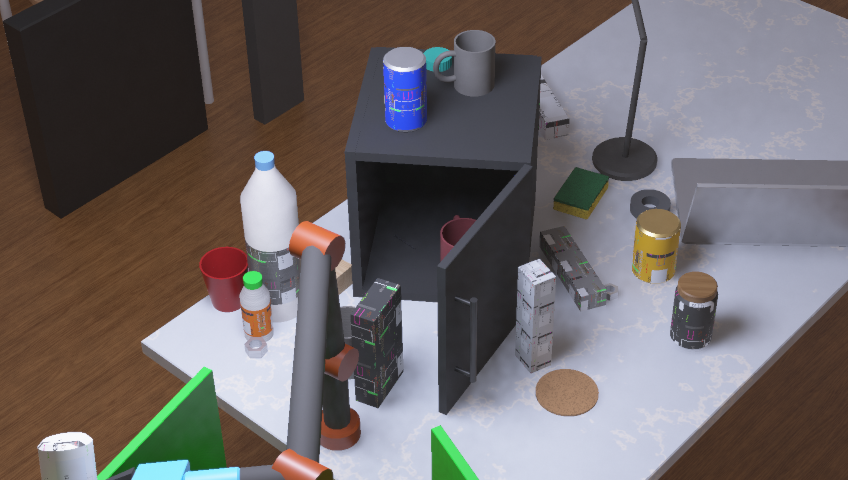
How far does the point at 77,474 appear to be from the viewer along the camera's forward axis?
1.775m

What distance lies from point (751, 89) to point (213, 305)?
116.7 centimetres

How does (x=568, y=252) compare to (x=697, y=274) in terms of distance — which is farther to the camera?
(x=568, y=252)

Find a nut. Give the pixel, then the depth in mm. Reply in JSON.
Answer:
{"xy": [256, 351], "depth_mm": 2469}

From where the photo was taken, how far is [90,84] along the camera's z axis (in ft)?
11.948

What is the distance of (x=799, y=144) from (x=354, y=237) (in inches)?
36.30

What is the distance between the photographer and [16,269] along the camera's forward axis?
3630 mm

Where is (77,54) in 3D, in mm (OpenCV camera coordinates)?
(-803, -430, 3569)

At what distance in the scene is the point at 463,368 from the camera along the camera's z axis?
93.51 inches

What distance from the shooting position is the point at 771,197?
98.58 inches

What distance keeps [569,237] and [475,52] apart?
0.394m

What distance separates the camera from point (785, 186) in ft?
8.122

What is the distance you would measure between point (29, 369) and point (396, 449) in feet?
4.383

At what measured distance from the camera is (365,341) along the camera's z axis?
2307 mm

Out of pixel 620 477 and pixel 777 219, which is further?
pixel 777 219

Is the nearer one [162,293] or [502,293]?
[502,293]

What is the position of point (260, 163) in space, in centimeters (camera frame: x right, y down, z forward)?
(-25.1, -11.7, 236.3)

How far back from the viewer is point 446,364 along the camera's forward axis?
7.562 feet
